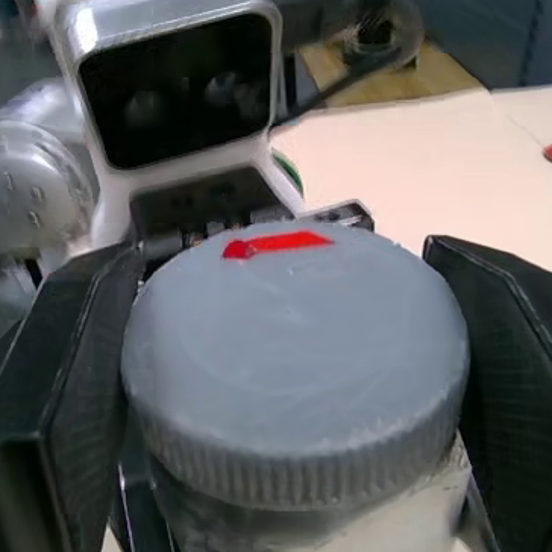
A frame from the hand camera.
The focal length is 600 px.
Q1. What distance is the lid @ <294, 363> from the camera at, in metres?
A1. 0.075 metres

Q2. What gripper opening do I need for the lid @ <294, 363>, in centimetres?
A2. 4.4 centimetres

